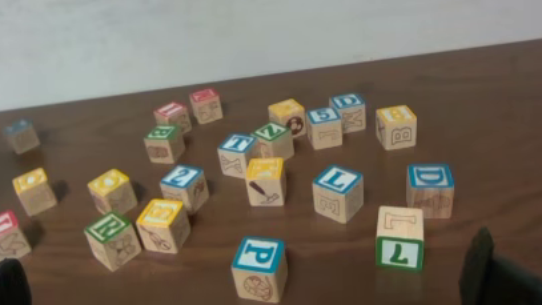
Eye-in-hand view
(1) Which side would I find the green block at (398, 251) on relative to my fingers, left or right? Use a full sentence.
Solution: To center on the green block at (398, 251), the arm must translate right.
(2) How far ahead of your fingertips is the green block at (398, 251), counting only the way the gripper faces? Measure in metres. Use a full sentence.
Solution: The remaining forward travel before the fingers are even with the green block at (398, 251) is 0.162 m.
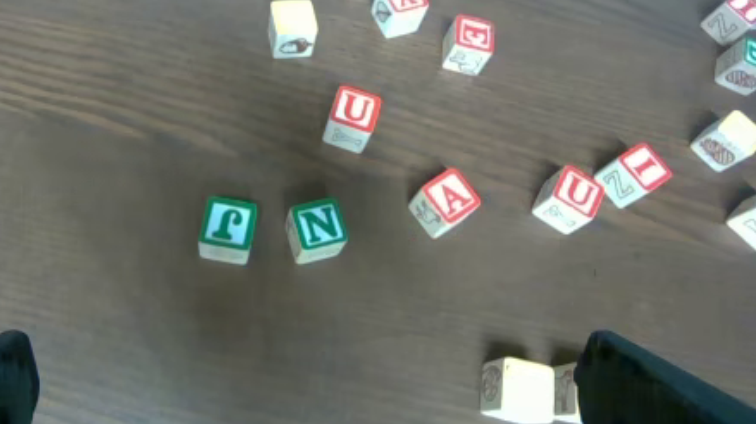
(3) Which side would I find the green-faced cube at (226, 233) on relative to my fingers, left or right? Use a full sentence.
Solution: To center on the green-faced cube at (226, 233), the arm must translate left.
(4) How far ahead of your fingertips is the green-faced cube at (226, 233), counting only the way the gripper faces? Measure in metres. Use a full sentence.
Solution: The remaining forward travel before the fingers are even with the green-faced cube at (226, 233) is 0.205 m.
